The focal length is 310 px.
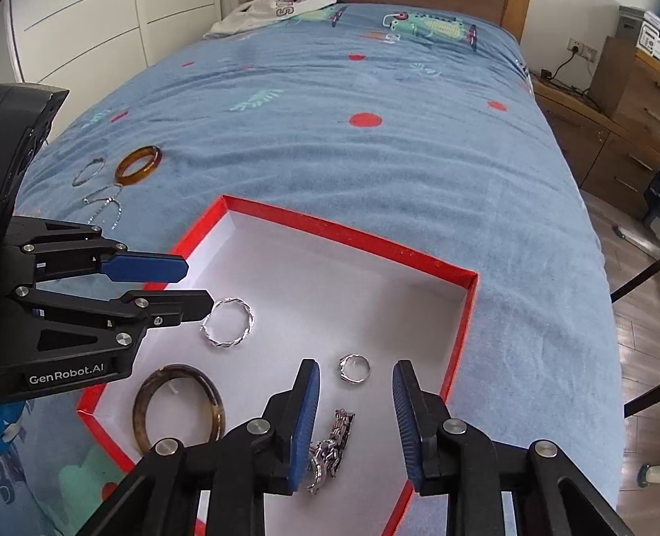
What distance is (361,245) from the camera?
0.21 metres

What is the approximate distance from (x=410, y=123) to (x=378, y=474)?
0.41 metres

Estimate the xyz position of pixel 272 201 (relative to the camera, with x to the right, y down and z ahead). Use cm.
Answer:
(-5.5, -6.4, 28.5)

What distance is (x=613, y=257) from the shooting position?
857mm

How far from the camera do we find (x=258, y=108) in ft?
1.41

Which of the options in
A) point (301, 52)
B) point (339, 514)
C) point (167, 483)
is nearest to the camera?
point (167, 483)

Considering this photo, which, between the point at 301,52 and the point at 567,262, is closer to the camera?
the point at 567,262

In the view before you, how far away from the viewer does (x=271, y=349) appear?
0.647ft

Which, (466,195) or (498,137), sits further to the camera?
(498,137)

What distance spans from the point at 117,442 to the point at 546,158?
0.61 meters

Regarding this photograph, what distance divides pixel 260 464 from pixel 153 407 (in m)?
0.16

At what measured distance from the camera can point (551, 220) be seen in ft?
0.88

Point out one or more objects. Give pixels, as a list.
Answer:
- silver ring (354, 368)
- brown bangle (176, 408)

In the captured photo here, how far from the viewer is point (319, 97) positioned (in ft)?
1.47

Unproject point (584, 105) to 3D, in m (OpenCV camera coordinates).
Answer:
(1.110, -0.774, 0.870)

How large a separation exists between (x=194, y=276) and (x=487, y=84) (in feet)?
2.42

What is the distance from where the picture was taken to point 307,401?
86 millimetres

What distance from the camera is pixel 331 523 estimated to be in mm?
127
